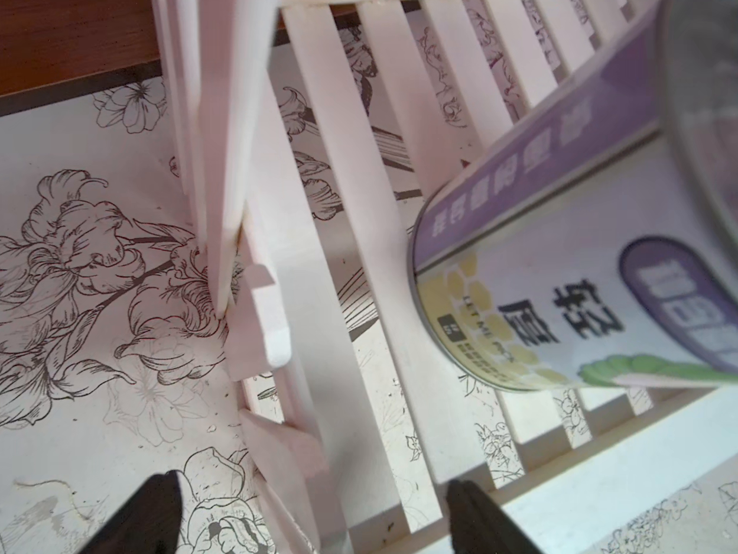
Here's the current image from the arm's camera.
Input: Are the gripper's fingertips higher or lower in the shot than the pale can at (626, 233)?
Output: lower
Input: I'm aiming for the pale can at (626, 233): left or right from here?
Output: right
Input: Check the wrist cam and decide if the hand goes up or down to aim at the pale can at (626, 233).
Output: up
